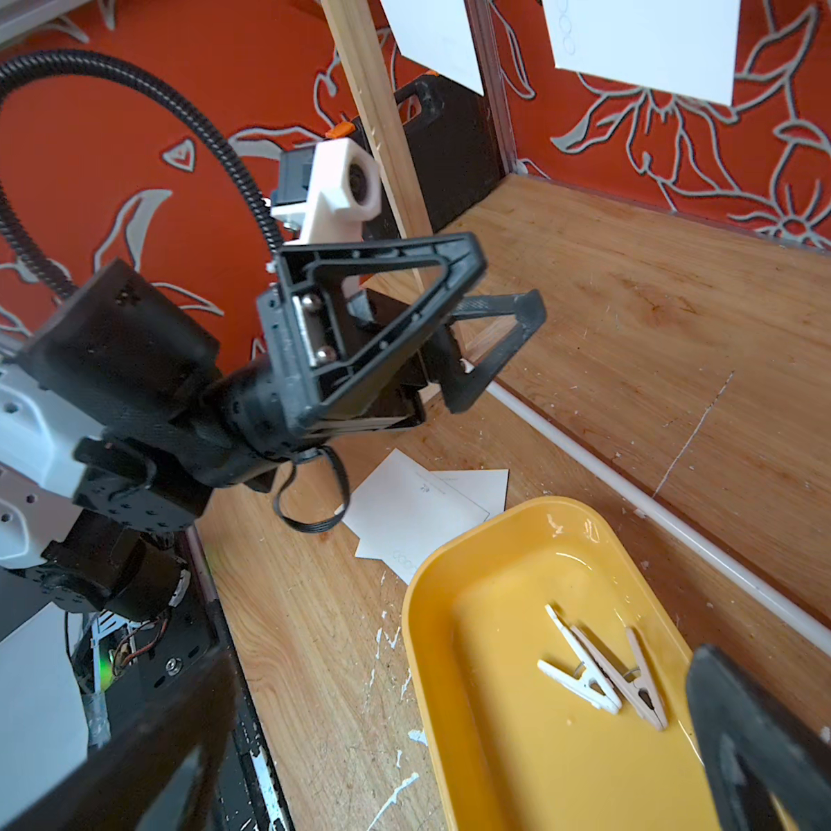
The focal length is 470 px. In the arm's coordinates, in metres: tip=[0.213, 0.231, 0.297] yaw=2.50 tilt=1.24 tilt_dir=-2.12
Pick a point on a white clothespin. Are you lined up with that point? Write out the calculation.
White clothespin: pixel (604, 699)
Spot straight below the gripper: (587, 812)
Gap right in the image ≈ 0.023 m
Gap up in the image ≈ 0.055 m
Image right, in the arm's axes = (cos(yaw), sin(yaw)) = (cos(2.50), sin(2.50)) = (-0.801, 0.598)
Image up, in the arm's axes = (-sin(yaw), cos(yaw)) = (-0.598, -0.801)
Move = gap right · image right + gap up · image up = 0.023 · (-0.801, 0.598) + 0.055 · (-0.598, -0.801) = (-0.051, -0.030) m
Goal = tip + move = (0.213, 0.231) + (-0.051, -0.030) = (0.162, 0.201) m
Distance to move = √((-0.051)² + (-0.030)²) = 0.059 m
Lined up (within 0.02 m)? 0.059 ≥ 0.02, so no
